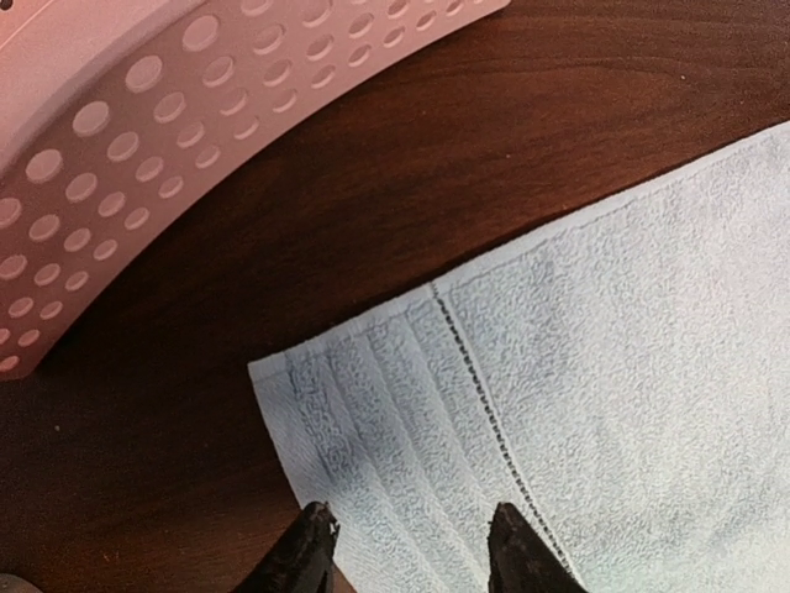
To drag the pink perforated basket at (136, 101) away from the centre of the photo, which way should it be pulled, right or left?
Left.

Is the left half of the image free of the part of the towel at (588, 377)?
Yes.

Would someone who claims the towel at (588, 377) lies left of the image centre be mistaken?
Yes.

